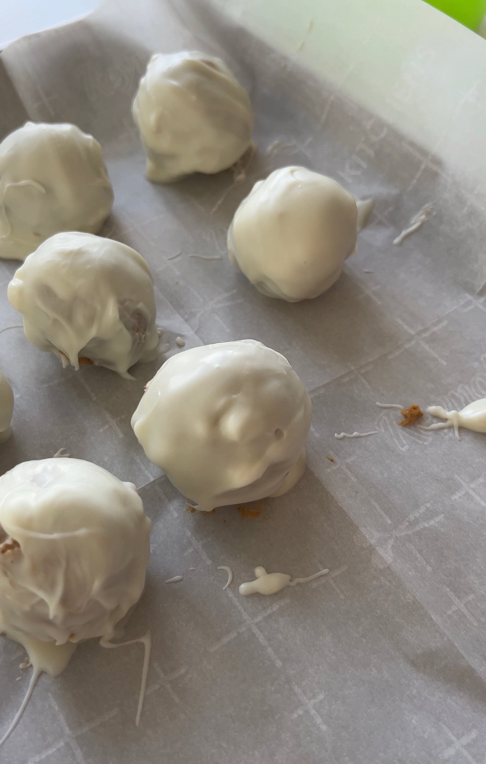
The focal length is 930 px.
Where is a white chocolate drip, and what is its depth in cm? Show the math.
Position in the image: (144, 668)
Edge pixels: (131, 639), (139, 723)
Span in the image = √((139 − 131)² + (723 − 639)²) = 84 px
True span ≈ 1.8 cm
Distance from the camera = focal length × true span / span in the image = 930 × 1.8 / 84 = 19.9 cm
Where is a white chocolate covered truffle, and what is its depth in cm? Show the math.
Position in the image: (226, 422)
Edge pixels: (136, 410), (307, 434)
Span in the image = √((307 − 136)² + (434 − 410)²) = 173 px
True span ≈ 3.8 cm
Distance from the camera = focal length × true span / span in the image = 930 × 3.8 / 173 = 20.4 cm
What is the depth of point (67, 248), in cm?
22.8
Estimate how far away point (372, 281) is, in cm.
26.5
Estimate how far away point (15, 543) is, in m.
0.187
